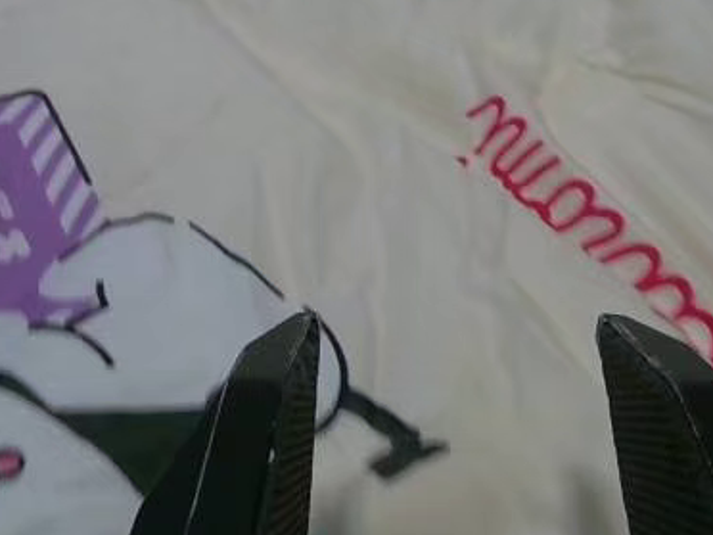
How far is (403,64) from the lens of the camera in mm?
324

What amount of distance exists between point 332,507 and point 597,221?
138mm

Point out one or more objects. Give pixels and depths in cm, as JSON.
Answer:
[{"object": "red lettering", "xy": [581, 188], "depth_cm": 27.5}]

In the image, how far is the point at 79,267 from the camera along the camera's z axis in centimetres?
21.3

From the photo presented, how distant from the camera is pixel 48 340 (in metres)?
0.197

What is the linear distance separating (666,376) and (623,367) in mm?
13

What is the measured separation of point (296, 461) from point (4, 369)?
0.397 feet

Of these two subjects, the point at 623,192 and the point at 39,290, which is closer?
the point at 39,290

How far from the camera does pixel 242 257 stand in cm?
22.9

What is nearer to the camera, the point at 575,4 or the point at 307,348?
the point at 307,348

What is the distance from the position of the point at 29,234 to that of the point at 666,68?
9.64 inches

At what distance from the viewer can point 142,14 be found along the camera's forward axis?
11.91 inches

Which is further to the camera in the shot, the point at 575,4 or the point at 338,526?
the point at 575,4

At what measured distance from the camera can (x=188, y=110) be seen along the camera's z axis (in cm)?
26.7

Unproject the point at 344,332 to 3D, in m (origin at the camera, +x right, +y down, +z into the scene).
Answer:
(-0.003, 0.018, 0.221)

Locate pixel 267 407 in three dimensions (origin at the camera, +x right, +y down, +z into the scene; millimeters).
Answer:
(-10, 15, 88)

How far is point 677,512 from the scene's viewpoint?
0.084 meters

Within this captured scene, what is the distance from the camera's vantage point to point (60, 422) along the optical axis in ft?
0.603
